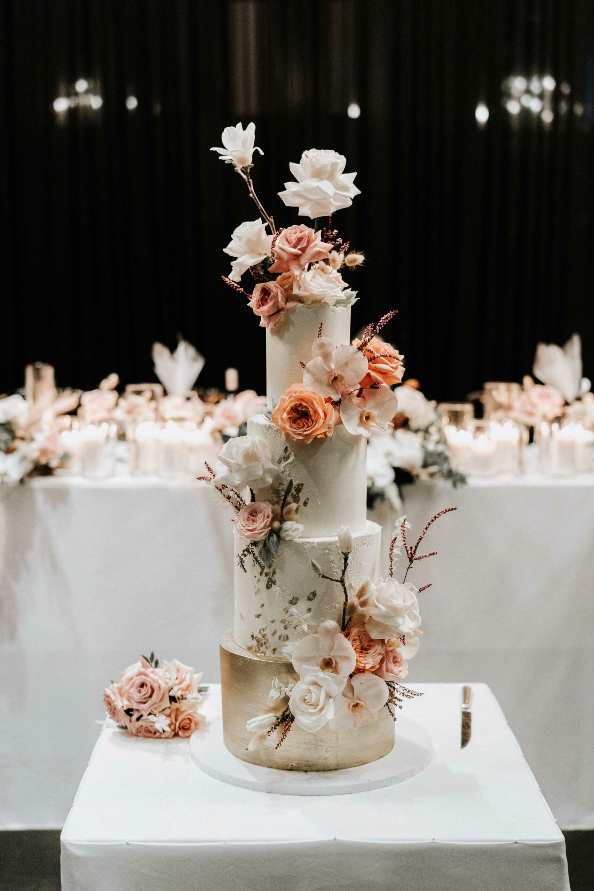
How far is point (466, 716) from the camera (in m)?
1.803
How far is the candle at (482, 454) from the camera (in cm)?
298.0
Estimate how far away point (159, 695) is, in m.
1.746
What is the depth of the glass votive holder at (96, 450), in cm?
292.8
